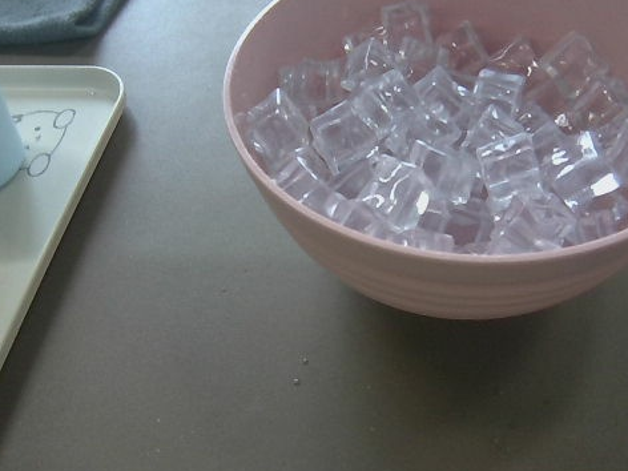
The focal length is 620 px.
<question>Is the spot at pixel (x=3, y=286) more than 20 centimetres from where the picture was taken?
A. No
B. Yes</question>
<answer>B.</answer>
<question>Is the separation between the spot at pixel (x=587, y=346) and the camera under 55 centimetres?
A. Yes
B. No</question>
<answer>A.</answer>
<question>Quick check: how far is the spot at pixel (x=587, y=346) from the spot at pixel (x=3, y=286)?
A. 135.0 centimetres
B. 28.4 centimetres
C. 80.3 centimetres
D. 47.8 centimetres</question>
<answer>B.</answer>
<question>Calculate the distance from the spot at pixel (x=382, y=457) to the spot at pixel (x=125, y=338).
A. 4.9 centimetres
B. 13.3 centimetres
C. 8.1 centimetres</question>
<answer>B.</answer>
<question>How much more distant than the spot at pixel (x=510, y=414) is the spot at pixel (x=125, y=338)?
A. 6.0 centimetres
B. 4.0 centimetres</question>
<answer>B.</answer>
